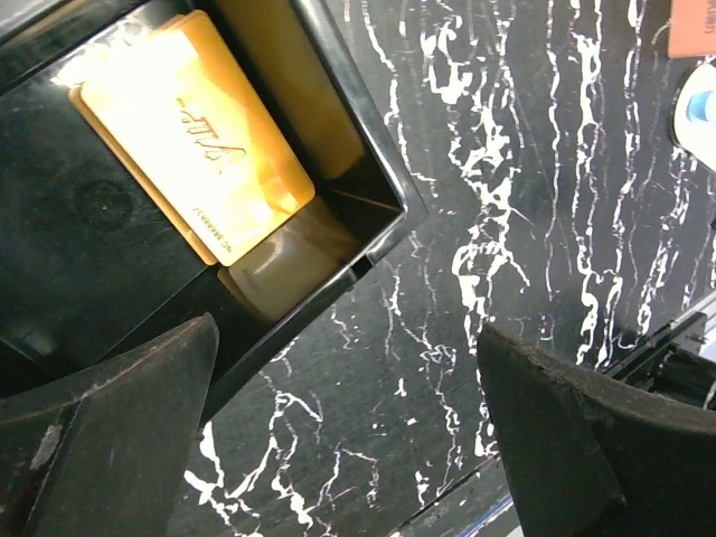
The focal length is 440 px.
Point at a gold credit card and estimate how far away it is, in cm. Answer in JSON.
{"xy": [175, 106], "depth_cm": 16.6}
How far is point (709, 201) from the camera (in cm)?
47.8
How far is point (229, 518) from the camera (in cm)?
26.0
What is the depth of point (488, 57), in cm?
26.0
